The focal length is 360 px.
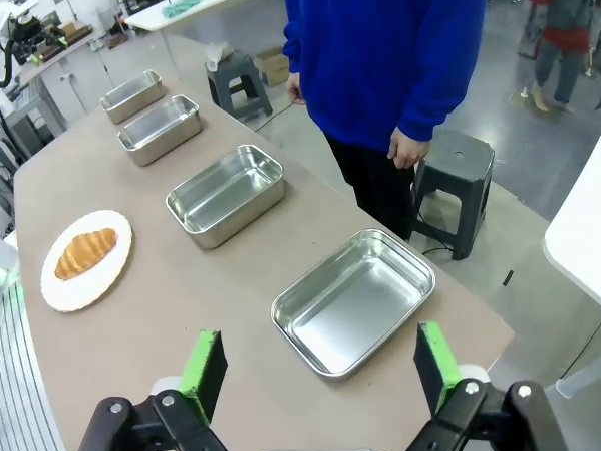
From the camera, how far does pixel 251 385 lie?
0.42 m

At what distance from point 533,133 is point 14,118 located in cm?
310.3

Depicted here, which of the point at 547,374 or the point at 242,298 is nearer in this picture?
the point at 242,298

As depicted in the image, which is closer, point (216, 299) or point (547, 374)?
point (216, 299)

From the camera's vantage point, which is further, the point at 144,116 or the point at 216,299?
the point at 144,116

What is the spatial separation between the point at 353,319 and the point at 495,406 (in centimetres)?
37.9

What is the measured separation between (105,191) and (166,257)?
0.28 metres

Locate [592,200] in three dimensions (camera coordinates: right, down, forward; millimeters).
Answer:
(526, -47, 503)

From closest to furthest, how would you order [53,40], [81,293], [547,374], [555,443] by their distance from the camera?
[555,443] → [81,293] → [53,40] → [547,374]

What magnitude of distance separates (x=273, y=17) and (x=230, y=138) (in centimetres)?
353.1

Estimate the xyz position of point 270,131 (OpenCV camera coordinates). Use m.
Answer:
(-0.197, -0.617, 2.319)

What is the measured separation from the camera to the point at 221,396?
1.371 ft

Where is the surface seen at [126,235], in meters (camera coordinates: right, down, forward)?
(-0.312, 0.017, 0.603)

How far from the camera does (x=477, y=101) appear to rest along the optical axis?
2176 millimetres

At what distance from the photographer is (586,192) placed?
20.41 inches

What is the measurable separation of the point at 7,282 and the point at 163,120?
649mm

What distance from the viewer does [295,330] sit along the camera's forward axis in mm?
460

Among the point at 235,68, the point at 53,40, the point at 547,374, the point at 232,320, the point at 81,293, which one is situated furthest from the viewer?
the point at 235,68

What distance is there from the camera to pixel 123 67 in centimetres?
330.2

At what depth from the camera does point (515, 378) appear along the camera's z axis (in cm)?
109.2

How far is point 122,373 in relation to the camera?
1.482 ft

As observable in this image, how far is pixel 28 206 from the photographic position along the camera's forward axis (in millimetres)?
756

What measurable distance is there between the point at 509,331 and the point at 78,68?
495.6cm
